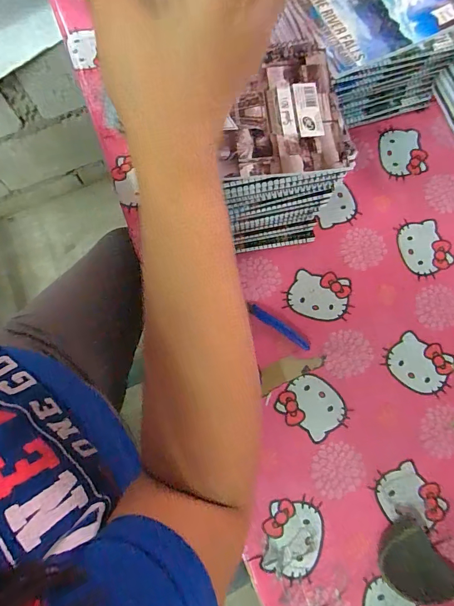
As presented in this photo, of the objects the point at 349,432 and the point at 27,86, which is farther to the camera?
the point at 27,86

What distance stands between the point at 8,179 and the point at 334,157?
112.5cm

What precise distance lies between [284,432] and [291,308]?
0.527 ft

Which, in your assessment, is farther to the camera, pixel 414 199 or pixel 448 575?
pixel 414 199

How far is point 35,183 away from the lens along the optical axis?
1241 millimetres

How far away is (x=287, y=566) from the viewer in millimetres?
426

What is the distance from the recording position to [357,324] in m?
0.496

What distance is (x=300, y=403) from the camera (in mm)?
472

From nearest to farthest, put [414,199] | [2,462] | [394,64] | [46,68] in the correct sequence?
[2,462] < [394,64] < [414,199] < [46,68]

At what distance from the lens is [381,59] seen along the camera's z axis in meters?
0.464

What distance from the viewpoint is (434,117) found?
0.567 m

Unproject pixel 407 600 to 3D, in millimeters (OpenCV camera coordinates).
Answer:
(201, 330, 407)

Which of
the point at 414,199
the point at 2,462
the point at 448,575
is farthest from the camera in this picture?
the point at 414,199

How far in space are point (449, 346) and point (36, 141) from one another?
3.729 feet

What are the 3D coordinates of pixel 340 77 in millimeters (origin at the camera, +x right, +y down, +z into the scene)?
(144, -284, 463)

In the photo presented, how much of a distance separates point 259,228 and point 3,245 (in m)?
1.151

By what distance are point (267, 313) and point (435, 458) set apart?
27.2 centimetres

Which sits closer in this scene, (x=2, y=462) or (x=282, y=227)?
(x=2, y=462)

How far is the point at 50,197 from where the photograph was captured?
4.218ft

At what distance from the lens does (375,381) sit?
47.8 cm

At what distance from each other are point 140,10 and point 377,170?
0.473 meters

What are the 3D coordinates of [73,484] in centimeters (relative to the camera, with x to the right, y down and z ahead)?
(-9.7, 11.5, 23.2)

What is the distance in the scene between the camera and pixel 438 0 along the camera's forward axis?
18.96 inches
